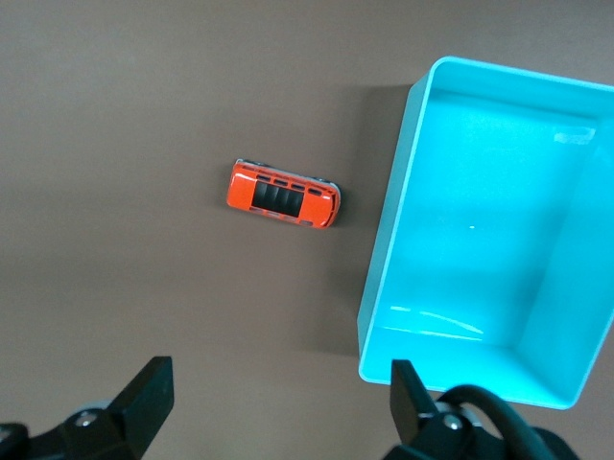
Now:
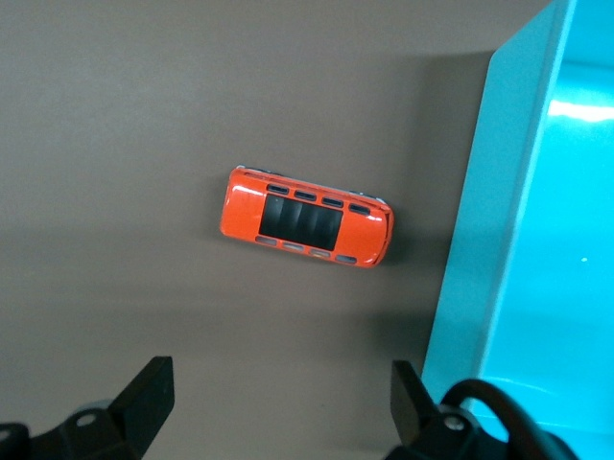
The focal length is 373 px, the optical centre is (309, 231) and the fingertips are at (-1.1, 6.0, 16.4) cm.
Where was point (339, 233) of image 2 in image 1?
[301, 206]
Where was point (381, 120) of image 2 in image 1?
[335, 129]
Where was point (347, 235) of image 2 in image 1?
[307, 208]
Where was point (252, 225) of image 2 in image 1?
[247, 200]
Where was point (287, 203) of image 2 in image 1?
[269, 187]
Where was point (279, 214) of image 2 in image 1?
[264, 193]
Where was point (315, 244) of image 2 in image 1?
[286, 213]
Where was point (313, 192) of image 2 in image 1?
[286, 180]
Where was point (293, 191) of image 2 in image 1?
[273, 179]
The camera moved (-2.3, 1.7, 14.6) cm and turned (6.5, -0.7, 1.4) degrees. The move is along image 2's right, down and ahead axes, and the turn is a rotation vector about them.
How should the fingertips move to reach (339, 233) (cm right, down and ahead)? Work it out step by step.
In image 1: (301, 206)
Lens distortion: small
Without the rotation = (301, 206) rotated by (-6.5, 0.7, -1.4) degrees = (305, 249)
Disparity in x = 305 − 339 = -34 px
Pixels from centre = 305 − 309 = -4 px
Depth = (focal length × move right − pixels from centre × move ahead) / disparity = (373 × (-2.3) − (-4) × 14.6) / (-34) = (-857.9 − (-58.4)) / (-34) = -799.5 / (-34) = 23.5 cm
Right of the camera = (x − centre x) × depth / focal length = (339 − 309) × 23.5 / 373 = 1.9 cm
Down from the camera = (y − centre y) × depth / focal length = (233 − 231) × 23.5 / 373 = 0.1 cm
Offset = (right, down, depth) − fingertips = (1.9, 0.1, 23.5) − (-1.1, 6.0, 16.4) = (3.0, -5.9, 7.1) cm
Between the fingers? no
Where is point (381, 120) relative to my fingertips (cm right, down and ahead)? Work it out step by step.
In image 1: (335, 129)
Lens distortion: small
Without the rotation = (335, 129) rotated by (-6.5, 0.7, -1.4) degrees = (337, 173)
Disparity in y = 173 − 120 = 53 px
Pixels from centre = 173 − 231 = -58 px
Depth = (focal length × move down − pixels from centre × move ahead) / disparity = (373 × 1.7 − (-58) × 14.6) / 53 = (634.1 − (-846.8)) / 53 = 1480.9 / 53 = 27.9 cm
Right of the camera = (x − centre x) × depth / focal length = (381 − 309) × 27.9 / 373 = 5.4 cm
Down from the camera = (y − centre y) × depth / focal length = (120 − 231) × 27.9 / 373 = -8.3 cm
Offset = (right, down, depth) − fingertips = (5.4, -8.3, 27.9) − (-1.1, 6.0, 16.4) = (6.5, -14.3, 11.5) cm
Between the fingers? no
